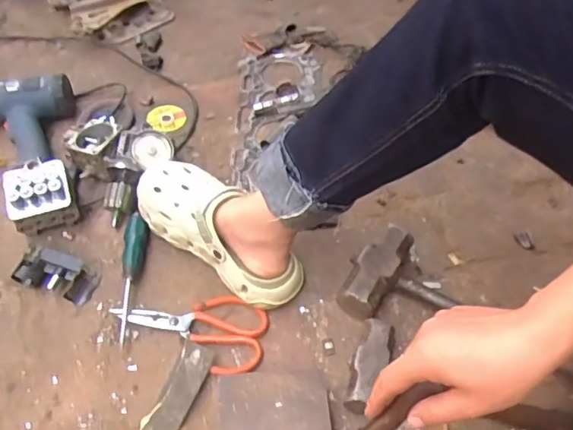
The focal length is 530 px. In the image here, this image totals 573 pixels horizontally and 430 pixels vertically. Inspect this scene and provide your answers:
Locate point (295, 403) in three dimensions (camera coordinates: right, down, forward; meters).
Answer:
(0.009, 0.200, 0.560)

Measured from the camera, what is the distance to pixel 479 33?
1.253ft

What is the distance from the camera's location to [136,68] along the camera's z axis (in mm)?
882

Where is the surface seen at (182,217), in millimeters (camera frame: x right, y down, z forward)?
(-132, 3, 676)

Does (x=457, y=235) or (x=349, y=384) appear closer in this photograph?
(x=349, y=384)

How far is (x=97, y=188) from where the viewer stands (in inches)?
30.36

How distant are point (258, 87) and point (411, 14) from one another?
0.48 meters

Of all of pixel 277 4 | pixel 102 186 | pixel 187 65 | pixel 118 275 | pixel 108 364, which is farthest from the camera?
pixel 277 4

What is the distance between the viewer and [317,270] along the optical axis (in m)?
0.72

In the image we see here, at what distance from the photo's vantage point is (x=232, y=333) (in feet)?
2.16

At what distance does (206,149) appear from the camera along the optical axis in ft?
2.72

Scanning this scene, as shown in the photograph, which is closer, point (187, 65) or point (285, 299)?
point (285, 299)

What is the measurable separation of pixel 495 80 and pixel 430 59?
2.12 inches

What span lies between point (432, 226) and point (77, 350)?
0.50 meters

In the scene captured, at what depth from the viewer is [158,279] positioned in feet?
2.29

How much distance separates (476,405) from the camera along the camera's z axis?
37.2cm

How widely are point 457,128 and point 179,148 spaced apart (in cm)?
46.3

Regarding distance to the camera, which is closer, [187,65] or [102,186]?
[102,186]

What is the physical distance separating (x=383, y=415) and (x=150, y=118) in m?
0.60

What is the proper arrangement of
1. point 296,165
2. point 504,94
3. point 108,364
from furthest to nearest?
point 108,364, point 296,165, point 504,94

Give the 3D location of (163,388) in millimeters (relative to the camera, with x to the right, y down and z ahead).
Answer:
(-143, 201, 614)

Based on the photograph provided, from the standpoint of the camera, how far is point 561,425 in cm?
60.0

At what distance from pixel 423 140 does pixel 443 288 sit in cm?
31.3
